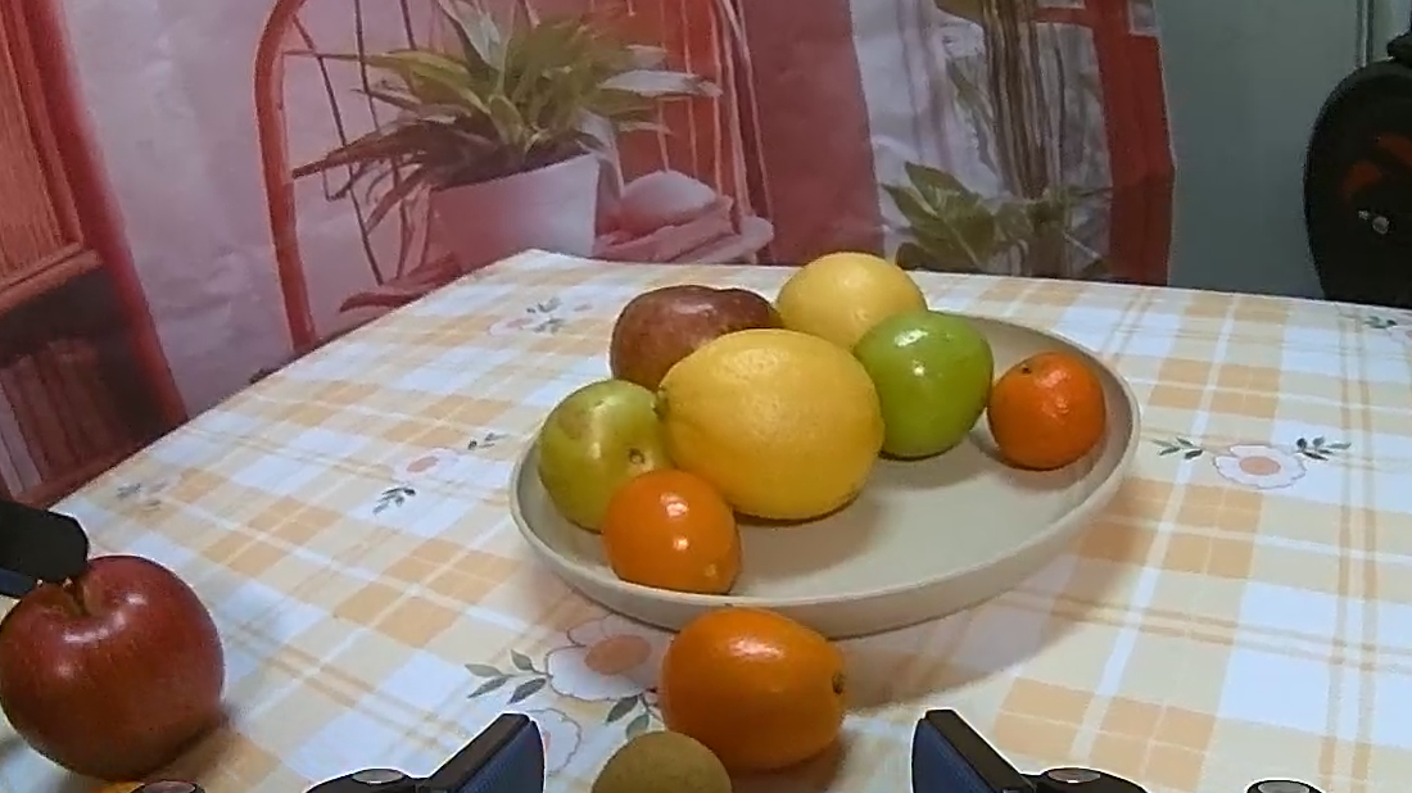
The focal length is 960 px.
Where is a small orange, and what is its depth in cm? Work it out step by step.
Position in the image: (1045, 411)
Endpoints: (1029, 357), (1065, 464)
Apparent size = sqrt((1065 - 1029)^2 + (464 - 357)^2) = 113 px
Real size ≈ 3.5 cm
Depth = focal length * real size / apparent size = 960 * 3.5 / 113 = 29.7 cm
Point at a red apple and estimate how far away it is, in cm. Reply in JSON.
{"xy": [112, 660], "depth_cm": 21.7}
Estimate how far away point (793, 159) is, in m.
0.827
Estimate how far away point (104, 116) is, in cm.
58.0
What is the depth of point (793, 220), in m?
0.851
